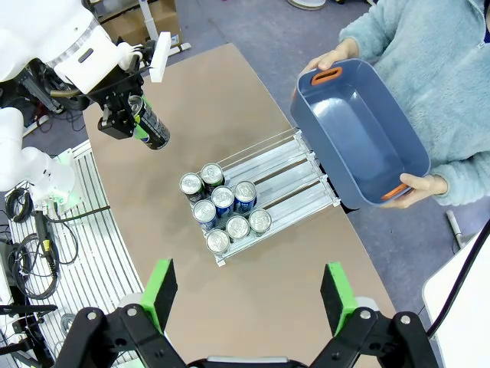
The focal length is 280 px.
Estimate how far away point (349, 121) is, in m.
0.61
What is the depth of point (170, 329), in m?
0.66
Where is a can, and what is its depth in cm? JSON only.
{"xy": [204, 210], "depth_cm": 60.3}
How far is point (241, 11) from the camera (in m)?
2.08
